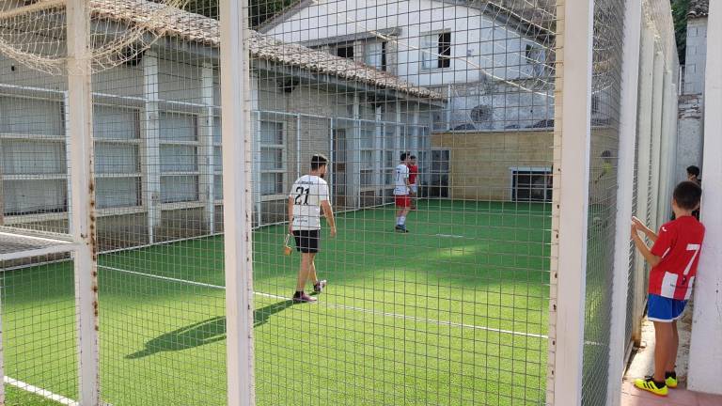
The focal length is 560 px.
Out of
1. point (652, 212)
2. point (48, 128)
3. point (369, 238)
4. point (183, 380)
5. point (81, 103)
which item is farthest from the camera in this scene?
point (369, 238)

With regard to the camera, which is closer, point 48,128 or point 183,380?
point 183,380

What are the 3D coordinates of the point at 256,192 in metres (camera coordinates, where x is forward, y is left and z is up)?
(9.33, 1.74, 0.18)

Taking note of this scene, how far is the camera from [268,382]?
379 centimetres

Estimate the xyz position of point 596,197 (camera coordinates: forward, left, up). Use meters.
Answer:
(2.33, -0.98, 0.02)

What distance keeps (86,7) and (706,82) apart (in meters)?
3.96

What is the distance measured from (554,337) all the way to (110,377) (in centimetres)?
326

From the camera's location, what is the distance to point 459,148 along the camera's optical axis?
2.12 metres

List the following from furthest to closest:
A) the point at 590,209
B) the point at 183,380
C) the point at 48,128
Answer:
the point at 48,128 → the point at 183,380 → the point at 590,209

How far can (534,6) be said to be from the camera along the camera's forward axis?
7.16 ft

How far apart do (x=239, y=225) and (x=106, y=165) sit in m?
6.12

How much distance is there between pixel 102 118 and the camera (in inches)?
296

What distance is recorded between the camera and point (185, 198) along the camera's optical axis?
8492 millimetres

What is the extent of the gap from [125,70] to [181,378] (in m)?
5.13

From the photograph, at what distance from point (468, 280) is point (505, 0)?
4.82 meters

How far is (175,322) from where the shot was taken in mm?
5258

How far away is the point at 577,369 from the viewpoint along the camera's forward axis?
1.81 meters

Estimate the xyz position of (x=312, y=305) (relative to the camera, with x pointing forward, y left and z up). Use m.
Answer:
(5.70, 0.49, -1.04)

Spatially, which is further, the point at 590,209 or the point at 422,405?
the point at 422,405

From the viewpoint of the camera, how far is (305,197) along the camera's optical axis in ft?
17.7

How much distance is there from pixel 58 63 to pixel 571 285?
2.97m

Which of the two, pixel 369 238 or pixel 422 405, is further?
pixel 369 238

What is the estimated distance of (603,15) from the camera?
2.28 meters
